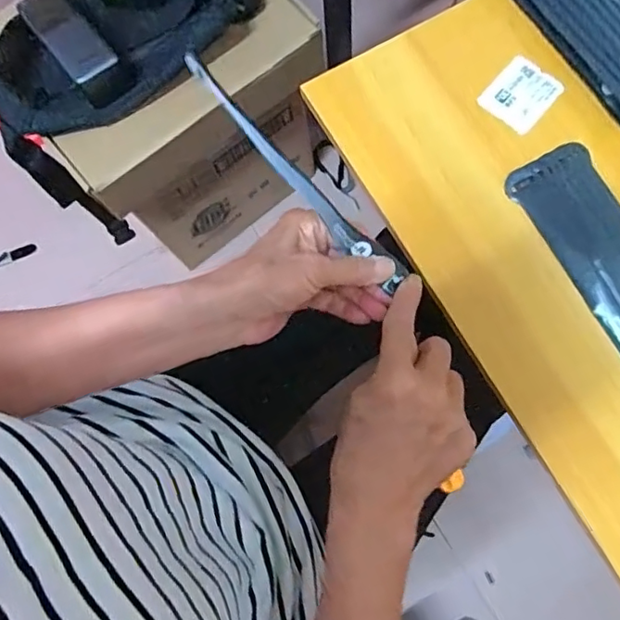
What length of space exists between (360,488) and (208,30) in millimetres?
550

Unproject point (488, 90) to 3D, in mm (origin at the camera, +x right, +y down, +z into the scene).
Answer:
(148, -182, 447)

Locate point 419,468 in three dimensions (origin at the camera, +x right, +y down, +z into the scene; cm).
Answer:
(6.2, 8.8, 31.1)

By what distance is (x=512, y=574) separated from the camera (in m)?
0.806

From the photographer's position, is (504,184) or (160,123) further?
(160,123)

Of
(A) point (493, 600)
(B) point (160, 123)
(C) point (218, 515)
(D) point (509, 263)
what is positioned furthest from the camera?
(A) point (493, 600)

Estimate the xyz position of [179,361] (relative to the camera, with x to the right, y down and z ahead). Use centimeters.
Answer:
(-7.9, 3.1, 34.6)

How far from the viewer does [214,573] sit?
31.4cm

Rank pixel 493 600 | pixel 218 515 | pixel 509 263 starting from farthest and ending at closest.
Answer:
pixel 493 600, pixel 509 263, pixel 218 515

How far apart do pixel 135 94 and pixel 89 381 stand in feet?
1.374

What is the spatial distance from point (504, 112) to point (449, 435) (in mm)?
282

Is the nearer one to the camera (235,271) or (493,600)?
(235,271)

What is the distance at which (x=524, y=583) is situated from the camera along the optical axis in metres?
0.802

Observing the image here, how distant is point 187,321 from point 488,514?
0.679 m

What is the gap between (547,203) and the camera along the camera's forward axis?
42.2 cm

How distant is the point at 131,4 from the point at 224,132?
173 mm

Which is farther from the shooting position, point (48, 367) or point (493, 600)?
point (493, 600)

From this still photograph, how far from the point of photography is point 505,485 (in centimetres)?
83.8

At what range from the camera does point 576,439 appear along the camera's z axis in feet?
1.252

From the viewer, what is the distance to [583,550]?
0.787 metres

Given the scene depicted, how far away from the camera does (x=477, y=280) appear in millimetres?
419

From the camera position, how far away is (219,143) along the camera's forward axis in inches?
26.95

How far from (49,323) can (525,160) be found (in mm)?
360
